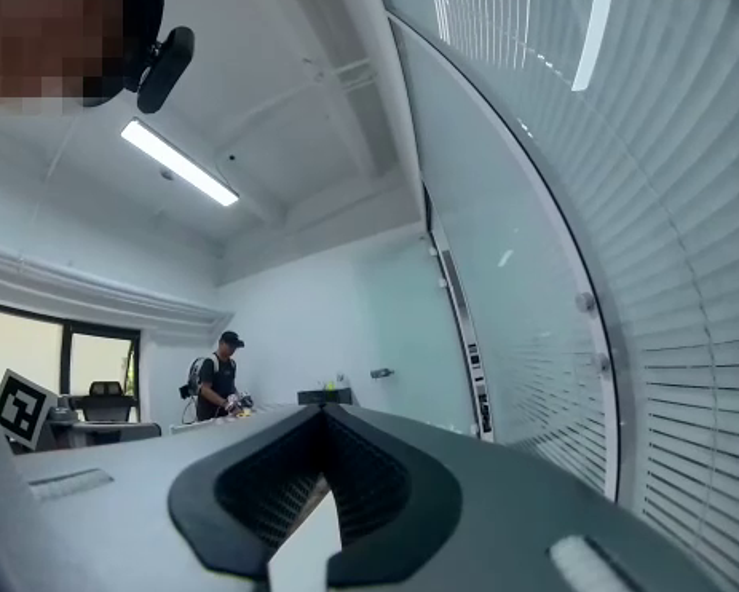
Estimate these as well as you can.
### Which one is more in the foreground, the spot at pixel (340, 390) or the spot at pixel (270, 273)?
the spot at pixel (340, 390)

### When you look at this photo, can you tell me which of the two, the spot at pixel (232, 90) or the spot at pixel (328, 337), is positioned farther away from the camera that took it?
the spot at pixel (328, 337)

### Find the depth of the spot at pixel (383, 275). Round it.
around 262 cm

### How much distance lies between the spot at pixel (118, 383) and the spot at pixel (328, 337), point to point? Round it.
around 241 cm

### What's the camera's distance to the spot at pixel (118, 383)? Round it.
around 164 cm

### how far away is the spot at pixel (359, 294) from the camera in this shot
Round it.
around 265 cm

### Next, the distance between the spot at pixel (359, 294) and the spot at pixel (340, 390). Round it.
around 103 cm

